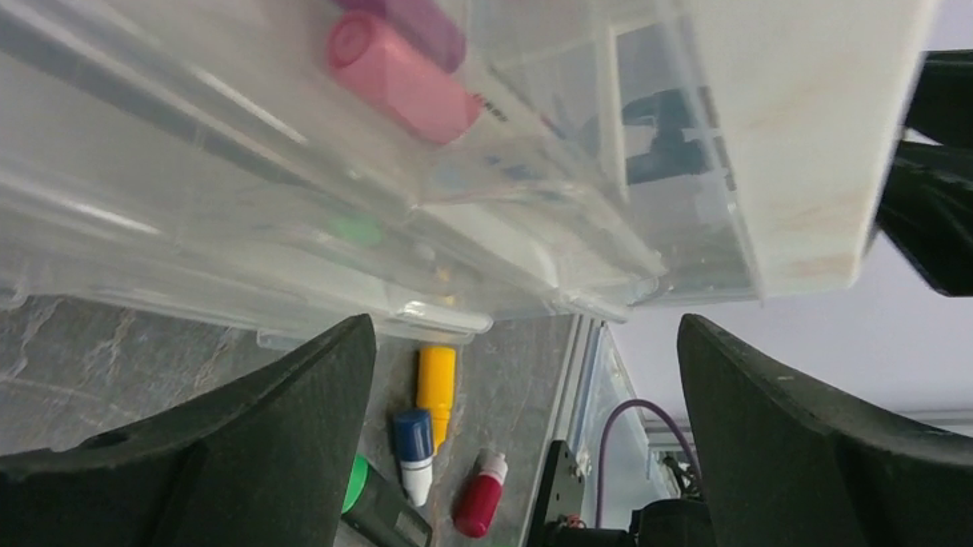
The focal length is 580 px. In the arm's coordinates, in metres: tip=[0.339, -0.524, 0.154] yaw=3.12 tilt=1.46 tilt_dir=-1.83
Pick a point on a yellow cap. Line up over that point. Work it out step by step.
Yellow cap: pixel (439, 355)
Spot straight below the gripper: (175, 381)
Error right in the picture ~ 0.144 m
Error up in the picture ~ 0.042 m
Picture right, in the arm's axes = (cos(yaw), sin(yaw)) = (cos(3.12), sin(3.12)) = (-1.000, 0.022)
Picture up, in the arm's axes = (-sin(yaw), cos(yaw)) = (-0.022, -1.000)
Move = error right * picture right + error up * picture up = 0.144 * (-1.000, 0.022) + 0.042 * (-0.022, -1.000) = (-0.145, -0.039) m
Goal = tip + move = (0.339, -0.524) + (-0.145, -0.039) = (0.194, -0.563) m
Distance to move = sqrt((-0.145)**2 + (-0.039)**2) = 0.150 m
Already lined up (within 0.02 m)? 0.150 >= 0.02, so no
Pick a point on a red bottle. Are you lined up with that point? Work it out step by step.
Red bottle: pixel (479, 504)
Spot straight below the gripper: (175, 381)
Error right in the picture ~ 0.204 m
Error up in the picture ~ -0.037 m
Picture right, in the arm's axes = (cos(yaw), sin(yaw)) = (cos(3.12), sin(3.12)) = (-1.000, 0.022)
Picture up, in the arm's axes = (-sin(yaw), cos(yaw)) = (-0.022, -1.000)
Move = error right * picture right + error up * picture up = 0.204 * (-1.000, 0.022) + (-0.037) * (-0.022, -1.000) = (-0.203, 0.041) m
Goal = tip + move = (0.339, -0.524) + (-0.203, 0.041) = (0.136, -0.483) m
Distance to move = sqrt((-0.203)**2 + 0.041**2) = 0.207 m
Lined up (within 0.02 m)? 0.207 >= 0.02, so no
